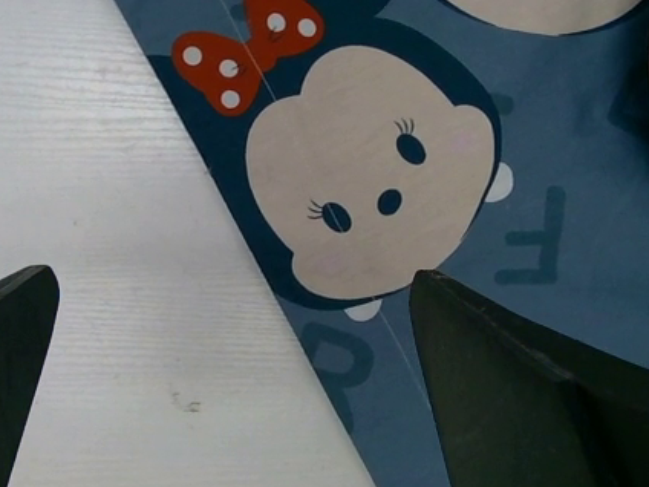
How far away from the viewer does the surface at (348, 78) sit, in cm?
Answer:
32 centimetres from the camera.
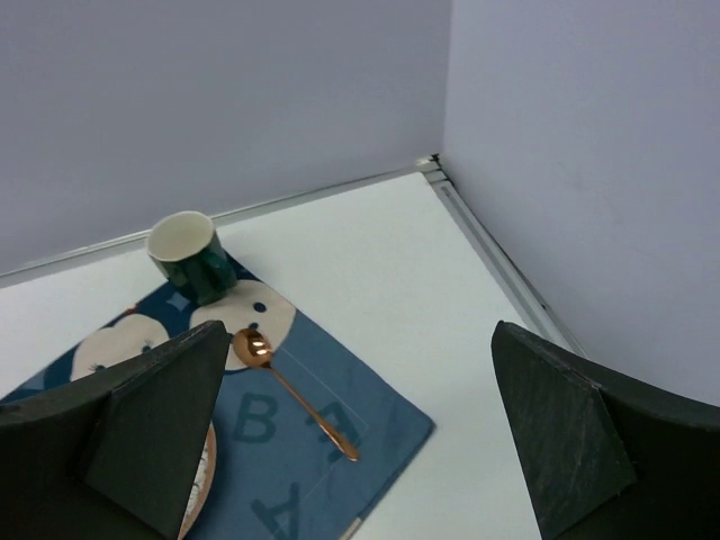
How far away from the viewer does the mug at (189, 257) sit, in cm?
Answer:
52 centimetres from the camera.
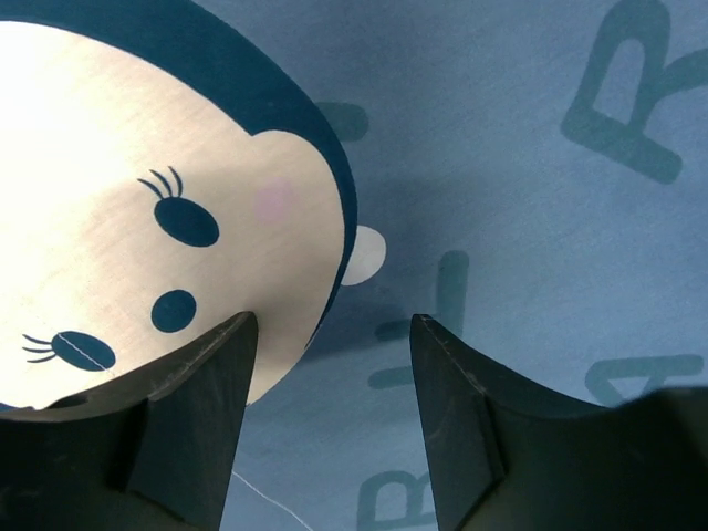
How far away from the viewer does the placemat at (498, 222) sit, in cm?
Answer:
14 centimetres from the camera.
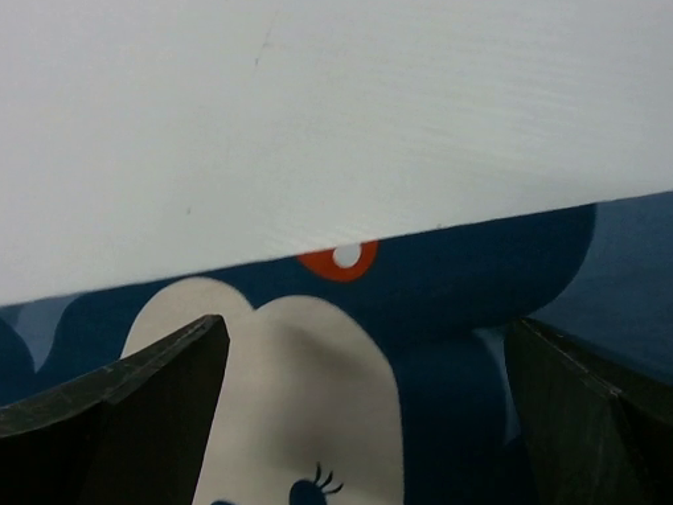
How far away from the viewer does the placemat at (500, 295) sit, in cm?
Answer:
15 centimetres from the camera.
